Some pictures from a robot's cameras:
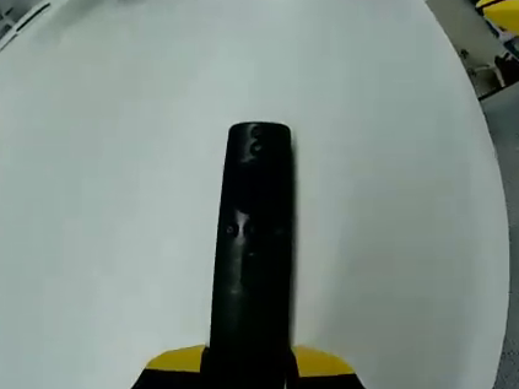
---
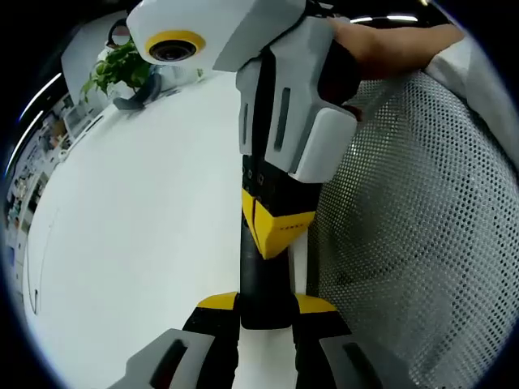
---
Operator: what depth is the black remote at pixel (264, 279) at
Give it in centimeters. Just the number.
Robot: 10.6
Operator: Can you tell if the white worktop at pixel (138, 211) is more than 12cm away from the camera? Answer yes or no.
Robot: yes
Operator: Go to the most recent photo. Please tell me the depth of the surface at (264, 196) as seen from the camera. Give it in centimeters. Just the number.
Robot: 8.2
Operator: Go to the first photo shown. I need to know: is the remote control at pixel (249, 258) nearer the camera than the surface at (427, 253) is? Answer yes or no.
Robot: yes
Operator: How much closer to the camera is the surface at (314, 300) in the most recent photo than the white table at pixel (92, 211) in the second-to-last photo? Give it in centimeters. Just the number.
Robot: 5.9
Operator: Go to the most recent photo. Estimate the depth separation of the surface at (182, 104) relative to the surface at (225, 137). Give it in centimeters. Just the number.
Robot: 8.5
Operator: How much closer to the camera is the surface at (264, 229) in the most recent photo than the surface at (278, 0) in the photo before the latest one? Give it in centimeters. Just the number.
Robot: 15.7
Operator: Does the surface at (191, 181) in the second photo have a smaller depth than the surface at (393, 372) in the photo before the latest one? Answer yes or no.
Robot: no
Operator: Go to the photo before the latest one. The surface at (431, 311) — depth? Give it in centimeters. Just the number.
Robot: 12.2
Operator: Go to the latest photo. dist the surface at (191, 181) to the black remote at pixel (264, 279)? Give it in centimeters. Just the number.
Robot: 14.4
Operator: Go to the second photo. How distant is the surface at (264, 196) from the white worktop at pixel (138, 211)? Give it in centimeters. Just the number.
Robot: 18.1
